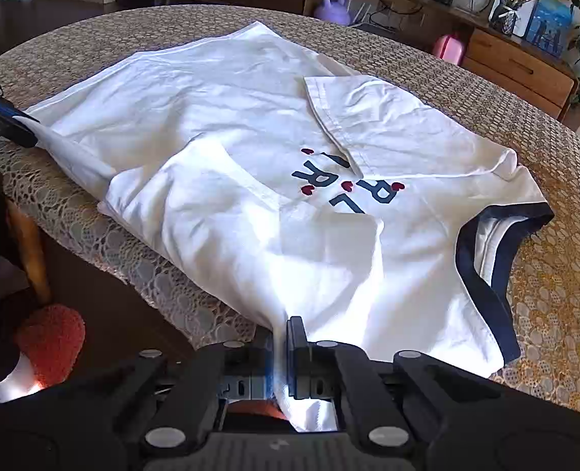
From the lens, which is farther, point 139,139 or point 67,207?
point 139,139

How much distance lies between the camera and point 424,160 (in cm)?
32.4

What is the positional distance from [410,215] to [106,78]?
0.331 m

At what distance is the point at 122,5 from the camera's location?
2328 mm

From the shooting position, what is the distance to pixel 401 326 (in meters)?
0.177

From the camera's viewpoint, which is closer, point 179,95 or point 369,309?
point 369,309

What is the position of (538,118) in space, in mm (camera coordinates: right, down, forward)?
(434, -204, 537)

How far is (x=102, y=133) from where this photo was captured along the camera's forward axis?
0.918 feet

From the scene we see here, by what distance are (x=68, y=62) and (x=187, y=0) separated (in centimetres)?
211.1

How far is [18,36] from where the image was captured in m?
1.846

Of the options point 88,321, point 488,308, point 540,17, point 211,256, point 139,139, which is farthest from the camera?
point 540,17

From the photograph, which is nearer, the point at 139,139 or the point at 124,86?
the point at 139,139

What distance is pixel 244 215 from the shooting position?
0.181m

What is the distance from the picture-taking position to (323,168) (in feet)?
0.951

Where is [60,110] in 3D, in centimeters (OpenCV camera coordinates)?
(-22.1, -12.1, 30.3)

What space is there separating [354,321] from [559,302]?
193 mm

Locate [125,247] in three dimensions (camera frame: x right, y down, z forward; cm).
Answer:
(-10.1, 0.7, 21.9)

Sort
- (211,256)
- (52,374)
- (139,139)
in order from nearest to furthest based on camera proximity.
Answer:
(211,256) < (139,139) < (52,374)

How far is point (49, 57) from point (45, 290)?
40.7 cm

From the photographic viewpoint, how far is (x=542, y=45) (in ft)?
4.521

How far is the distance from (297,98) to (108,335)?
0.529 meters

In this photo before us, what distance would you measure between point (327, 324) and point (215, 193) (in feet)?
0.292

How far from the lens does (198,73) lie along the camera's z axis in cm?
38.0
